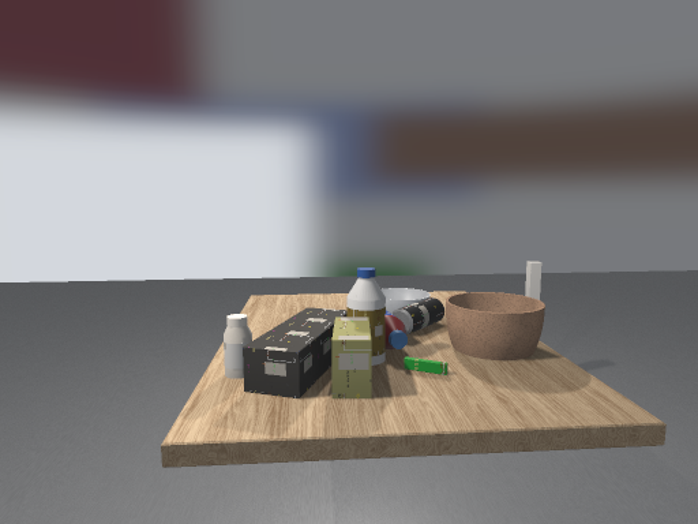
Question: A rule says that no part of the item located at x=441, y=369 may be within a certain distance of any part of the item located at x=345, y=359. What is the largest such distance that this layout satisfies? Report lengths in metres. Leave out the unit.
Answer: 0.05

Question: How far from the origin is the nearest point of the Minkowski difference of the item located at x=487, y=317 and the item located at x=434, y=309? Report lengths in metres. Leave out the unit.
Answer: 0.06

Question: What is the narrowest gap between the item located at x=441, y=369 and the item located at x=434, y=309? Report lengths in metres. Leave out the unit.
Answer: 0.16

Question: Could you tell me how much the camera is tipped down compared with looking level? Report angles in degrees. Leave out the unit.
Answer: 8

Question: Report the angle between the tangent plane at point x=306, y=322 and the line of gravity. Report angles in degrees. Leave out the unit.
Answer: 90

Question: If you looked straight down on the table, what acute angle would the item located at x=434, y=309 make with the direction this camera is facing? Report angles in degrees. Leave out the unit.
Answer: 39

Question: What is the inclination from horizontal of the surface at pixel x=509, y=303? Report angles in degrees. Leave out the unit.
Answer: 87

